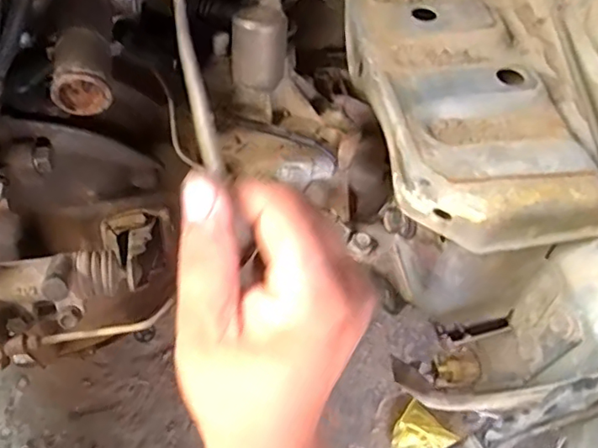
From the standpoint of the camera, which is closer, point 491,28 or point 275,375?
point 275,375

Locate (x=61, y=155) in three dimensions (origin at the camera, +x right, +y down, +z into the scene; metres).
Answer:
(-0.170, -0.049, 0.383)

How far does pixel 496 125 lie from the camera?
358 millimetres

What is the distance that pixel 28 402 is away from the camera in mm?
1510

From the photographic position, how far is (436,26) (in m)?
0.401

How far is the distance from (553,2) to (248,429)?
0.373 m

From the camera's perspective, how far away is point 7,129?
359 mm

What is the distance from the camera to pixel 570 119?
1.244ft

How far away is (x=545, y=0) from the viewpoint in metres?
0.435

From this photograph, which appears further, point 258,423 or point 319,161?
point 319,161

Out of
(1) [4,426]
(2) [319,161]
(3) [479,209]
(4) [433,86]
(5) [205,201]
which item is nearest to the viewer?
(5) [205,201]

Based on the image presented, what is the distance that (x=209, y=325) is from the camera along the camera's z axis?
0.232m

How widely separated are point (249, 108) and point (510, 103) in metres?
0.173

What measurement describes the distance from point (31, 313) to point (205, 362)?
7.29 inches

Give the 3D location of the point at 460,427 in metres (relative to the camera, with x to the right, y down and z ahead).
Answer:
(0.422, 0.540, 1.564)

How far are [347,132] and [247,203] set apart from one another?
186 millimetres

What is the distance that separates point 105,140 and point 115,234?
2.87 inches

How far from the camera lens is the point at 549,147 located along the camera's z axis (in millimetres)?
338

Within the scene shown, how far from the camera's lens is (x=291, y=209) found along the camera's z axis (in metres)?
0.233

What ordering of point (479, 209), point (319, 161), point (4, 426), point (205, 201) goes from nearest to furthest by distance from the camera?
1. point (205, 201)
2. point (479, 209)
3. point (319, 161)
4. point (4, 426)

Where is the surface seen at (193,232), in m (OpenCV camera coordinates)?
(-0.045, 0.004, 0.231)

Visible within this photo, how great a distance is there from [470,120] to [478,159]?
0.038 meters
